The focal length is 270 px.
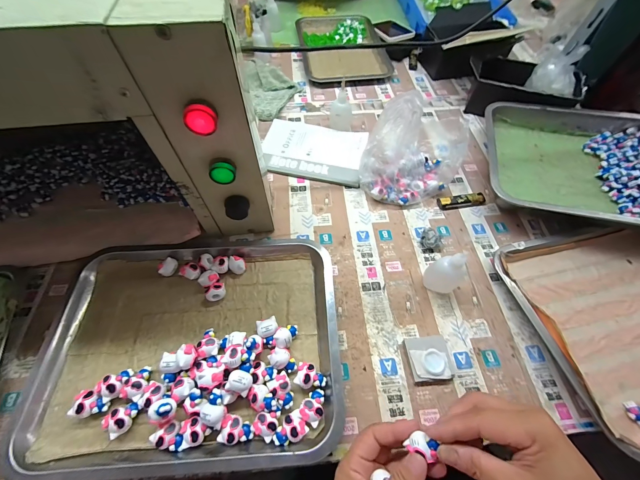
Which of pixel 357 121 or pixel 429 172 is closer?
pixel 429 172

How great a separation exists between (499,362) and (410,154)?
32.5 cm

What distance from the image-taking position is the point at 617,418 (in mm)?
302

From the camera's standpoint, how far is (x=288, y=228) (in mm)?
436

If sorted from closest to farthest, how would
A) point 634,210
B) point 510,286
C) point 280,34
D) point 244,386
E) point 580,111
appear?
point 244,386 → point 510,286 → point 634,210 → point 580,111 → point 280,34

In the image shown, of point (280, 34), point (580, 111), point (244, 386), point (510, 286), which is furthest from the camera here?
point (280, 34)

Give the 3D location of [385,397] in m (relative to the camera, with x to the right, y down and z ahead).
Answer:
(0.076, 0.184, 0.318)

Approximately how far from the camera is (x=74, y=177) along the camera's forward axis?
0.465 metres

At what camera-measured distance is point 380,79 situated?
641 mm

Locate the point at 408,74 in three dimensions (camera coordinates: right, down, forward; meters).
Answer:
(0.213, -0.396, 0.651)

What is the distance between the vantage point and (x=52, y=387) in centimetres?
31.1

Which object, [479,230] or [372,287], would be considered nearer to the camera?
[372,287]

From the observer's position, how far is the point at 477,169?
0.504 meters

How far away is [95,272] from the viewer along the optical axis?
377 mm

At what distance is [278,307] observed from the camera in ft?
1.204

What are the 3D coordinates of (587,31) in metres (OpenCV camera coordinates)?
(0.465, -0.361, 0.471)

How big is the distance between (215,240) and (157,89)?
23.0 centimetres

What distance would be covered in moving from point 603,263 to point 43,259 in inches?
32.33

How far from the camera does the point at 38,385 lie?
1.010 feet

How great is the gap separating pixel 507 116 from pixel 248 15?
592mm

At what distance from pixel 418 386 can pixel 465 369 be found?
6.6 centimetres

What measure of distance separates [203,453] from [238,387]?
0.076 meters
